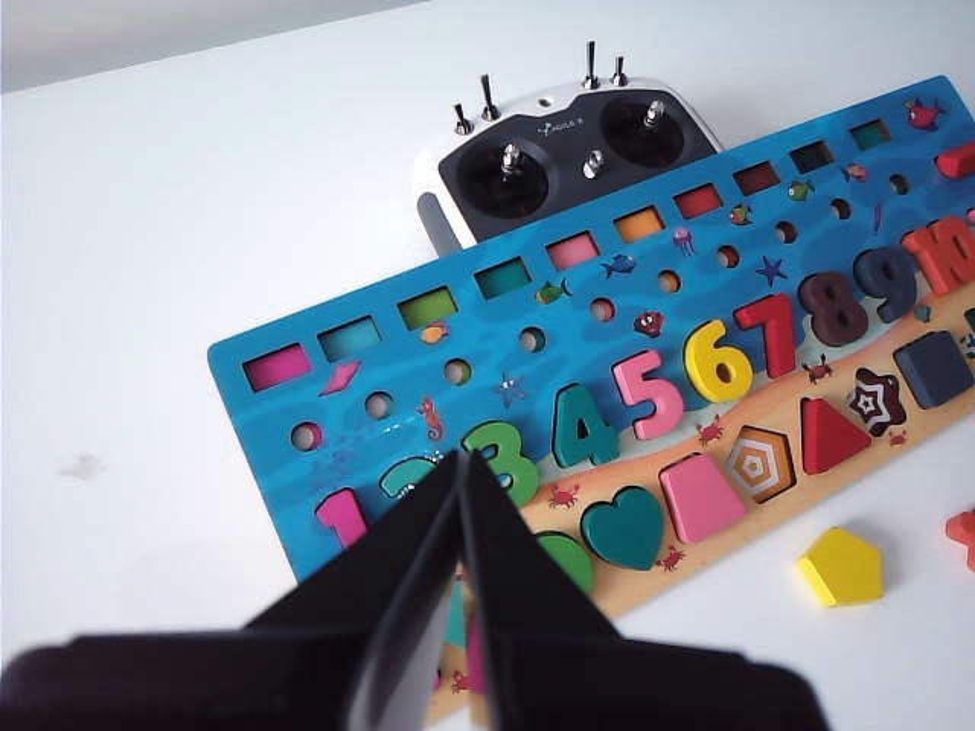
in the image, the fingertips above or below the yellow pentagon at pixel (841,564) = above
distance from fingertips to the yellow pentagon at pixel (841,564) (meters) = 0.248
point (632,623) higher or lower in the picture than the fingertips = lower
